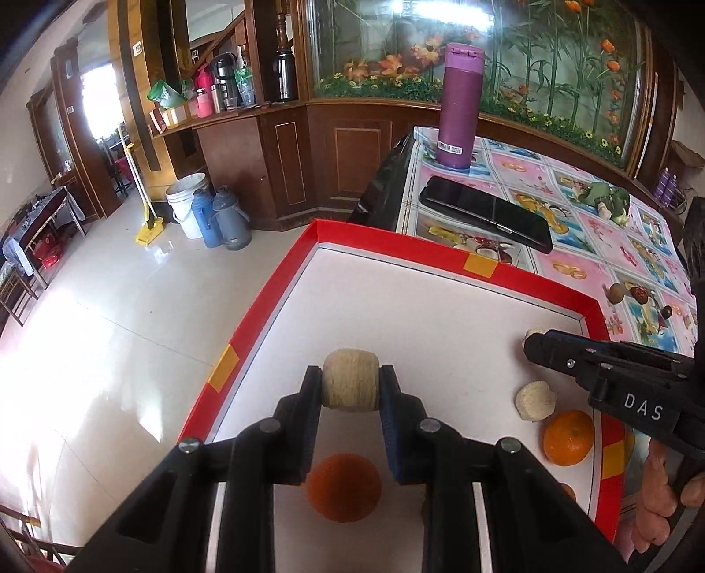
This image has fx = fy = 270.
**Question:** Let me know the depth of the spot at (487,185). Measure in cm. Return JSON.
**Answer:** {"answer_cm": 35.0}

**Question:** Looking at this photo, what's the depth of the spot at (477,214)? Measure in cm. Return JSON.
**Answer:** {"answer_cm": 27.0}

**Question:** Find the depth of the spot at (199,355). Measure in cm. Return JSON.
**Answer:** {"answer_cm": 105.3}

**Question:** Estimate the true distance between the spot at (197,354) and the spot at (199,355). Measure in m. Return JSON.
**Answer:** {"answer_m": 0.012}

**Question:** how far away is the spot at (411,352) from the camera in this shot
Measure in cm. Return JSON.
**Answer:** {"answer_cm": 16.6}

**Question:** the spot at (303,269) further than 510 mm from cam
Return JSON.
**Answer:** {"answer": false}

